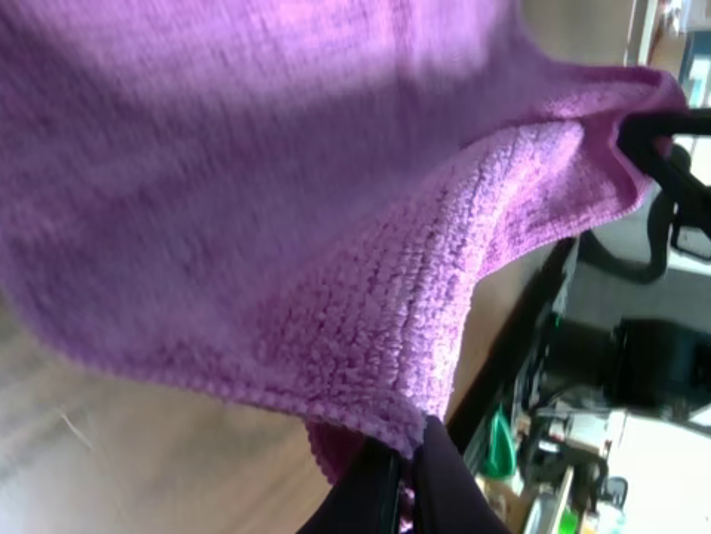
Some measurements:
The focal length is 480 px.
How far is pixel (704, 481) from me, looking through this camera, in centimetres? 317.9
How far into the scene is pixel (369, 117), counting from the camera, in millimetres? 177
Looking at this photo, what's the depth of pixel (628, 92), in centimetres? 21.9
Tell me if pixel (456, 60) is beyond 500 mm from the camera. No
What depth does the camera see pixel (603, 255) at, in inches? 68.4
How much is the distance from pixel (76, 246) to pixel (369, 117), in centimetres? 10.9
